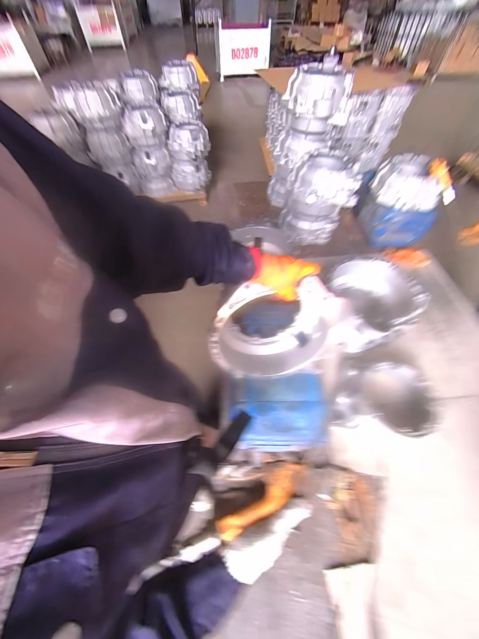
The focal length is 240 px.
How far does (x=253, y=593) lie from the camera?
657mm

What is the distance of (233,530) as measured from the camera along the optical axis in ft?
0.95

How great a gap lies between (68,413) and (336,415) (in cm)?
88.3

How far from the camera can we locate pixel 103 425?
6.82 inches

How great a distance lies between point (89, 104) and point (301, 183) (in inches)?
77.65

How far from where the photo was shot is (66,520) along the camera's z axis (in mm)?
157

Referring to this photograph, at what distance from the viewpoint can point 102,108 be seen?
77.55 inches

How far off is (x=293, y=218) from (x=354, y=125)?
147.1cm

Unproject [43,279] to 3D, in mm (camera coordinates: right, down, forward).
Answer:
(-144, -30, 178)

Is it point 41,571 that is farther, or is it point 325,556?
point 325,556

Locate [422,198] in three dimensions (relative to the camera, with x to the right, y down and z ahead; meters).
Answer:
(0.893, -0.593, 1.178)

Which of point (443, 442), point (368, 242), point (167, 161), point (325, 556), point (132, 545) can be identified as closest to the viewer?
point (132, 545)

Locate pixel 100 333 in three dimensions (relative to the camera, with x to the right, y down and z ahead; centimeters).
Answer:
(-12.4, 1.3, 21.5)

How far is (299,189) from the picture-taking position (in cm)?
123.0

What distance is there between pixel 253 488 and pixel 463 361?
113.2 cm

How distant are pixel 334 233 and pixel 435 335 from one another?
2.552ft

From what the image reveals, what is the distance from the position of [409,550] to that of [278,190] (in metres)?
1.82

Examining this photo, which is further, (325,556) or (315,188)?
(315,188)

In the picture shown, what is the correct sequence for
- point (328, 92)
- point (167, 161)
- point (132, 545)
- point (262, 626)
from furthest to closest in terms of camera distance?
point (167, 161), point (328, 92), point (262, 626), point (132, 545)

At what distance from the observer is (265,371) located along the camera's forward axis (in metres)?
0.71

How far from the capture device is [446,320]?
110.0cm

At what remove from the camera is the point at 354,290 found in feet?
3.51

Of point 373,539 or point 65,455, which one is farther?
point 373,539
